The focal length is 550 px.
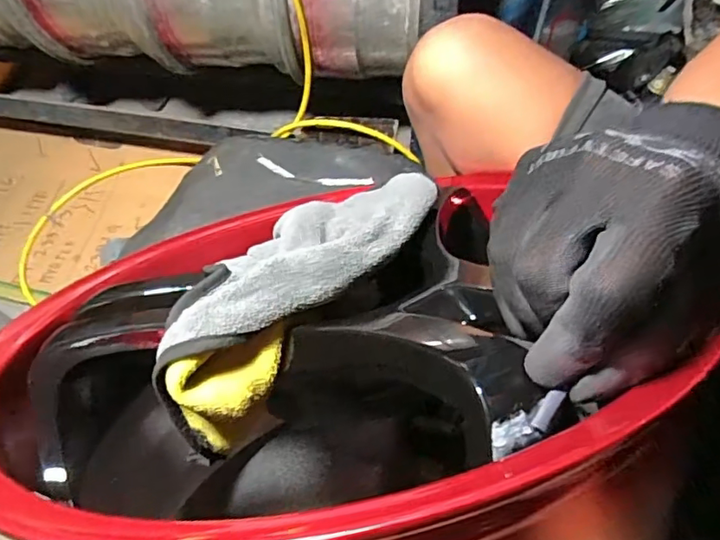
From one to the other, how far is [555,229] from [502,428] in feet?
0.246

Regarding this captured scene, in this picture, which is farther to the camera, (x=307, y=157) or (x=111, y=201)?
(x=111, y=201)

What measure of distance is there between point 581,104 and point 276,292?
0.342 metres

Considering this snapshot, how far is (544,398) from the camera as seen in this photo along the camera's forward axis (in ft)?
0.674

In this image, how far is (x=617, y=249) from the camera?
6.97 inches

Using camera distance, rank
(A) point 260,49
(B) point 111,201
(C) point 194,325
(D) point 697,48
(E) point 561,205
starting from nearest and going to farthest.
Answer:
(E) point 561,205 < (C) point 194,325 < (D) point 697,48 < (A) point 260,49 < (B) point 111,201

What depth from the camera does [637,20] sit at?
1.165m

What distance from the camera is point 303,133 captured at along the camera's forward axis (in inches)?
35.77

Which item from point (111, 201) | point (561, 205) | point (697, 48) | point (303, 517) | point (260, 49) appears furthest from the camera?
point (111, 201)

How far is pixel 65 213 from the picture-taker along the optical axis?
107.2 cm

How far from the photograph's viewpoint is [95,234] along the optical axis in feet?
3.412

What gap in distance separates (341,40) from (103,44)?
0.444 meters

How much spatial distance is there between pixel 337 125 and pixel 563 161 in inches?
27.54

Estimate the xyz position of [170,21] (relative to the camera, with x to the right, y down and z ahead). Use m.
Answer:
(-0.289, -0.378, 0.832)

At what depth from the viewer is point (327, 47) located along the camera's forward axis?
82.2cm

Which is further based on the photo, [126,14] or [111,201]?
[111,201]

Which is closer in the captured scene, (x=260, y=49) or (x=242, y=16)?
(x=242, y=16)

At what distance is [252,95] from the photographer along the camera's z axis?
1126mm

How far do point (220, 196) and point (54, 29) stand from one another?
1.344 ft

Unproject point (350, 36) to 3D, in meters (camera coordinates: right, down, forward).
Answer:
(-0.014, -0.339, 0.795)

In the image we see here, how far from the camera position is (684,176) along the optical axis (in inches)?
6.97

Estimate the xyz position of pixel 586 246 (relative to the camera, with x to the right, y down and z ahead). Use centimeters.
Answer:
(7.8, -0.8, 19.0)

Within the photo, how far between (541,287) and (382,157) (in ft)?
2.223
